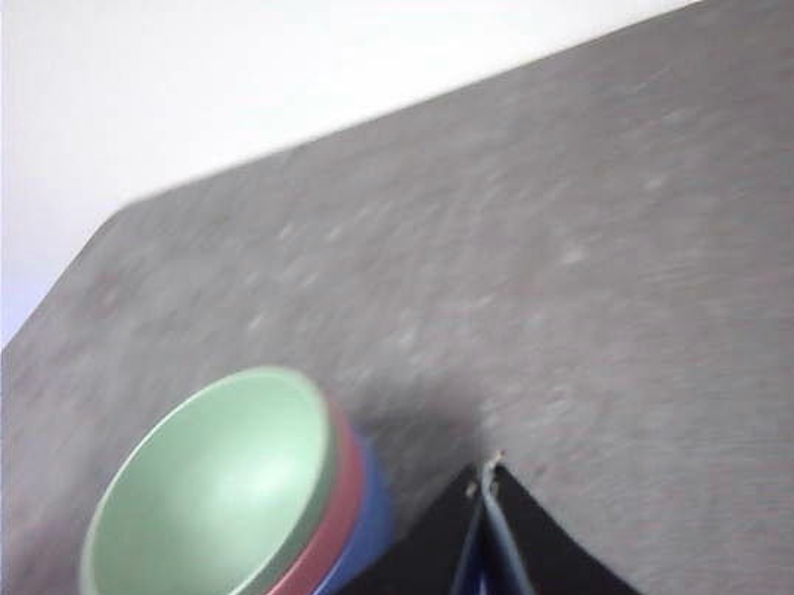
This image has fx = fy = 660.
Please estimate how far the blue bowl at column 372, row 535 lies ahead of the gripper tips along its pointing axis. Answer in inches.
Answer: Roughly 6.5 in ahead of the tips.
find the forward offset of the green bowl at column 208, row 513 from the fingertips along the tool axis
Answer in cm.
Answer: Around 21.8 cm forward.
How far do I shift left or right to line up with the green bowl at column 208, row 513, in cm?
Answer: Around 16.2 cm left.
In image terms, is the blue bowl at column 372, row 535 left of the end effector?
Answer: yes
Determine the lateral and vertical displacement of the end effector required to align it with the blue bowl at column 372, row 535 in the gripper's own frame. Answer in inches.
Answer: The gripper should go 2.2 in left and 5.3 in down.
